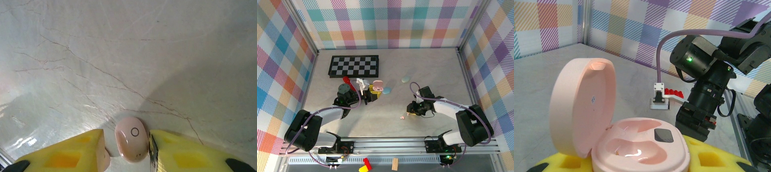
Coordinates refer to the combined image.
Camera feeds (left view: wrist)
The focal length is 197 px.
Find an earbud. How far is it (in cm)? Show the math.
Position in the image: (132, 138)
Edges: (126, 117), (137, 161)
Size in the image = √((137 − 126)² + (161 − 117)²) = 45 px
True size ≈ 2.2 cm
Distance = focal length × true size ÷ size in the image = 197 × 2.2 ÷ 45 = 9.6 cm
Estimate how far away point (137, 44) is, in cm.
8.7
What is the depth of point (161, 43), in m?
0.08
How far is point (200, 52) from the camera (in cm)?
7.1
